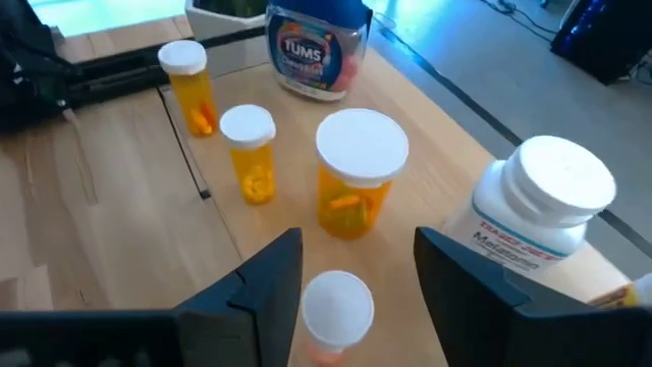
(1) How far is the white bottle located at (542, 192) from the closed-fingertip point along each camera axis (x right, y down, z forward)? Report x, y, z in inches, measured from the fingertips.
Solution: (2.9, -0.6, 0.8)
